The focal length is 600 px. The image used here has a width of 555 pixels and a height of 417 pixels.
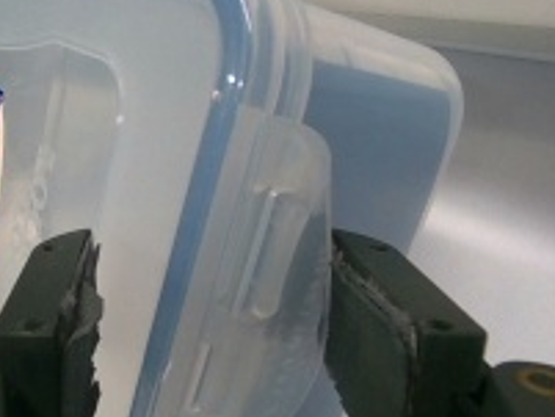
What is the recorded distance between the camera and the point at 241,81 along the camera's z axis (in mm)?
81

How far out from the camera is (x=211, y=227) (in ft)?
0.27

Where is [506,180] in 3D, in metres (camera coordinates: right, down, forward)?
(0.061, -0.007, 0.179)

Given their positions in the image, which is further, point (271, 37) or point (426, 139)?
point (426, 139)

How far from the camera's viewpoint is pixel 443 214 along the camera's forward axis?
182 millimetres

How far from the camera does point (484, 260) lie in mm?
170

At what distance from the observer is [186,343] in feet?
0.28

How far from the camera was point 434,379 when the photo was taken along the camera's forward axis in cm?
7.5

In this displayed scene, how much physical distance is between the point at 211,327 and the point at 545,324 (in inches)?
3.94

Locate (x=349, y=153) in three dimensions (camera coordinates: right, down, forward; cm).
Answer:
(1.1, -0.9, 10.6)

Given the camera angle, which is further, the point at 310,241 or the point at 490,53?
the point at 490,53

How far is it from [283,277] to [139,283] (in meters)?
0.02

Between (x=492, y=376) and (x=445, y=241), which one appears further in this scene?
(x=445, y=241)

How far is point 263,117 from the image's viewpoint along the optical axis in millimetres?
83

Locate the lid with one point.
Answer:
(128, 191)

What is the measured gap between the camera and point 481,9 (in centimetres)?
19.9
